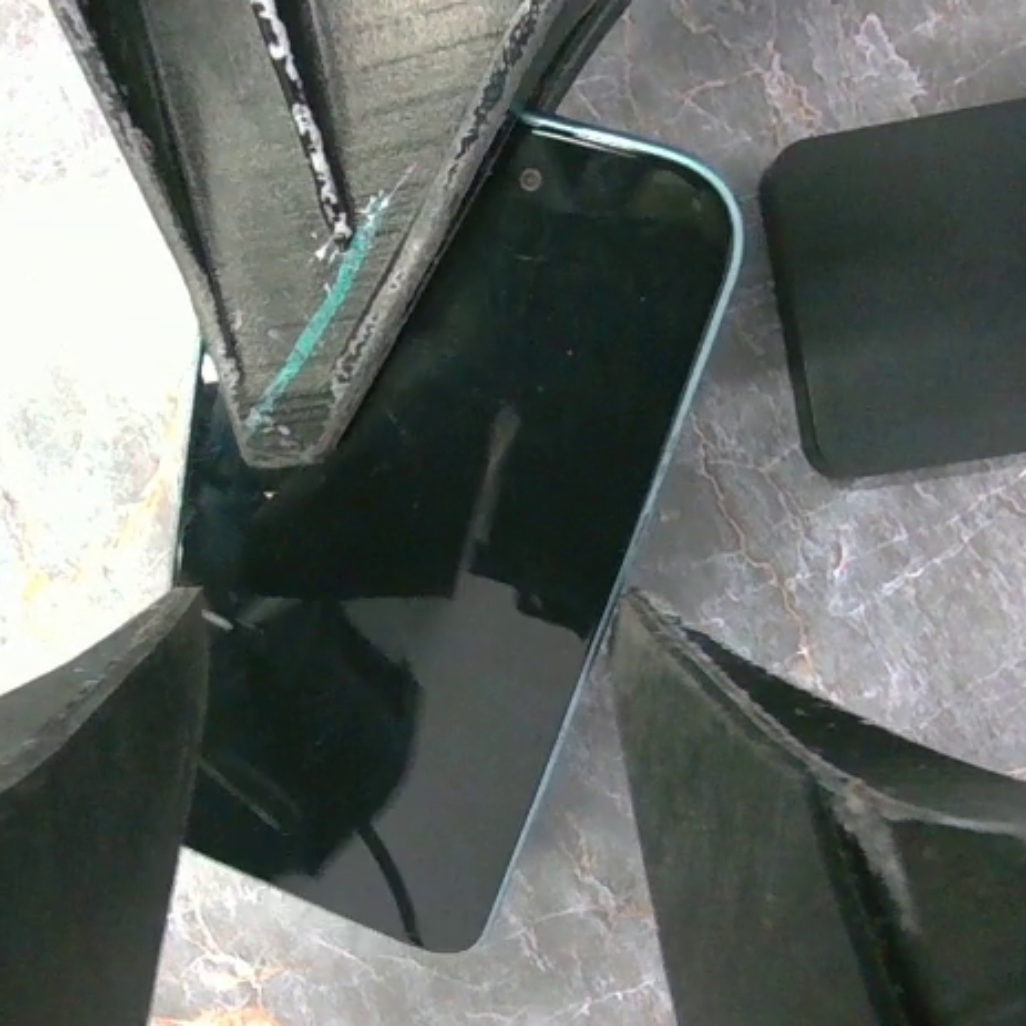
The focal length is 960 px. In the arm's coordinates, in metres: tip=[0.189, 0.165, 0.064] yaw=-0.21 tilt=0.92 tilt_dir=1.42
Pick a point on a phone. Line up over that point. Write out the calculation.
Phone: pixel (406, 566)
Going straight down, the gripper lands at: (408, 604)
Gap right in the image ≈ 0.001 m
Gap up in the image ≈ 0.006 m
Image right, in the arm's axes = (cos(yaw), sin(yaw)) = (cos(-0.21), sin(-0.21)) = (0.978, -0.208)
Image up, in the arm's axes = (-sin(yaw), cos(yaw)) = (0.208, 0.978)
Move = gap right * image right + gap up * image up = 0.001 * (0.978, -0.208) + 0.006 * (0.208, 0.978) = (0.002, 0.006) m
New position = tip + move = (0.189, 0.165) + (0.002, 0.006) = (0.191, 0.171) m
Distance to move = sqrt(0.002^2 + 0.006^2) = 0.006 m
Lined up already (within 0.02 m)? 0.006 < 0.02, so yes
